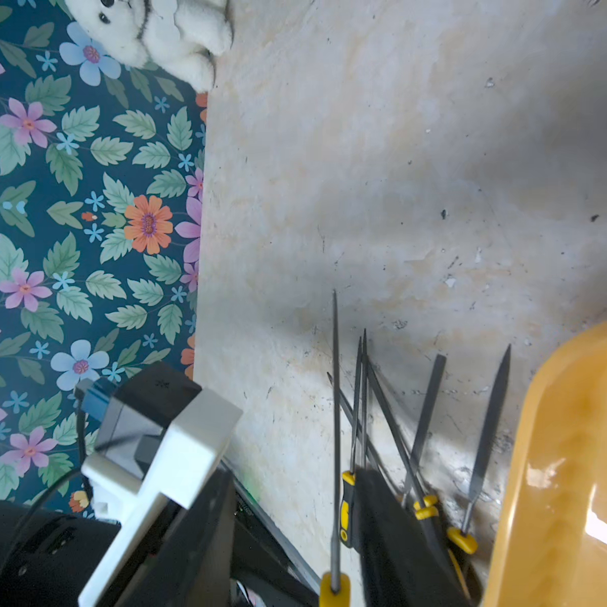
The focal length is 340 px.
What distance is the blade at column 500, row 384 from the robot's fingertips?
A. 58.7 cm
B. 18.0 cm
C. 32.5 cm

B.

